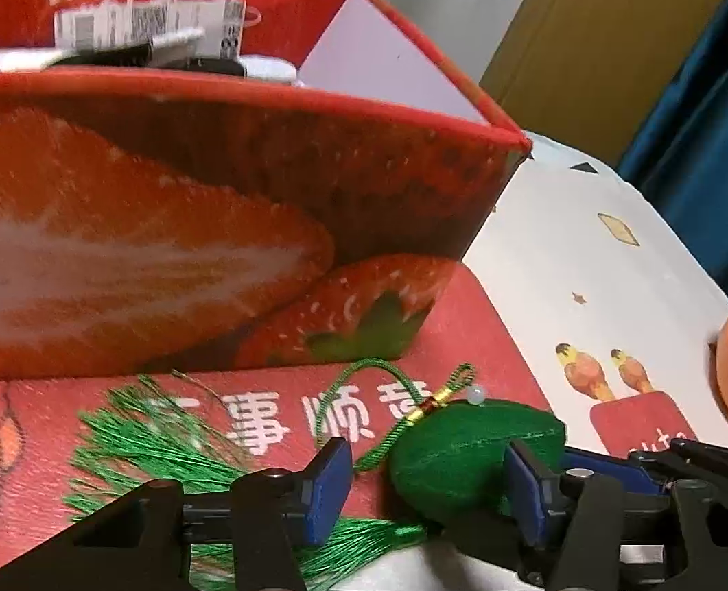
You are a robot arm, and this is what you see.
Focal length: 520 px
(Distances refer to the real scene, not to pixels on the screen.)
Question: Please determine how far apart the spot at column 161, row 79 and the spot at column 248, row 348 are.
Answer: About 11.3 centimetres.

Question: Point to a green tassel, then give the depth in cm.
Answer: column 160, row 450, 17.2 centimetres

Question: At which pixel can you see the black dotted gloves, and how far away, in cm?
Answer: I can't find the black dotted gloves in this picture.

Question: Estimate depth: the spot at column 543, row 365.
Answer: About 27.4 centimetres.

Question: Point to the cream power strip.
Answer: I can't spot any cream power strip.

